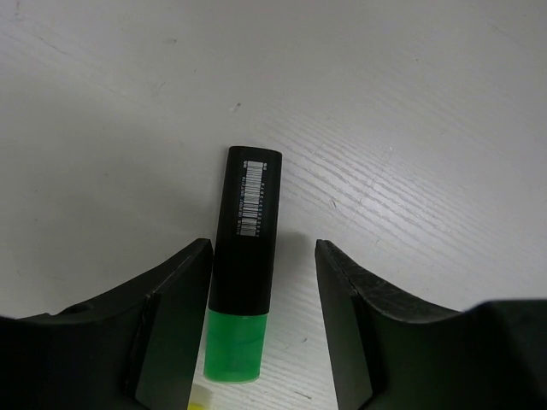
Weighing the surface at column 186, row 309 against the surface at column 129, row 100 for camera distance, the nearer is the surface at column 186, row 309.
The camera is separated from the surface at column 287, row 300 by 6 inches.
Relative to the camera, the surface at column 317, row 322 sits at a depth of 7 inches.
